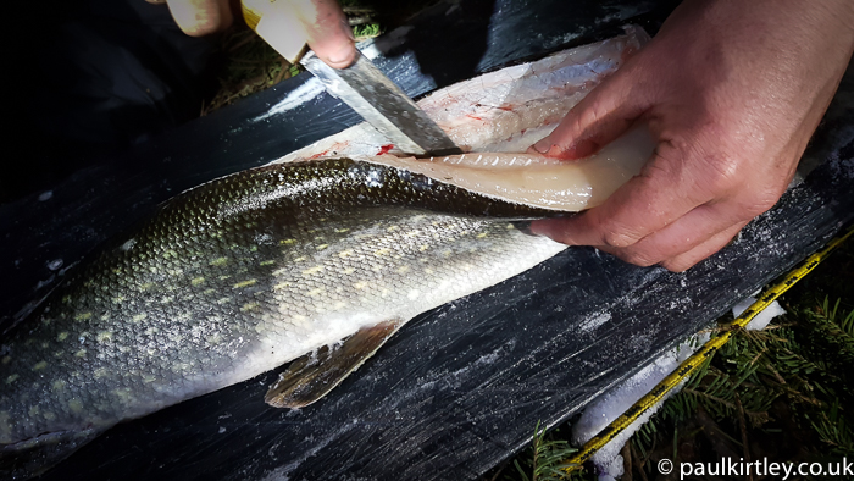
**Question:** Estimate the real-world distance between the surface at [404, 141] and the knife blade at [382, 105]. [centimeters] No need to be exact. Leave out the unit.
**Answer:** 2

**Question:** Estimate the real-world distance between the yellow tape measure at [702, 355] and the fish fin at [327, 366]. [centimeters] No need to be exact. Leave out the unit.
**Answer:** 20

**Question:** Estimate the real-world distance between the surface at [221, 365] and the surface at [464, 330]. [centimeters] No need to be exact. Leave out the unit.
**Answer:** 13

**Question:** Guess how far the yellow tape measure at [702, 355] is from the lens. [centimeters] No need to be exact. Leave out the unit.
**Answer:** 30

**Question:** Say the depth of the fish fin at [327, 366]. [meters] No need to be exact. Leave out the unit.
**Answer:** 0.29

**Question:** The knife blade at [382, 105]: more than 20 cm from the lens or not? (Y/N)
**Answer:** Y.

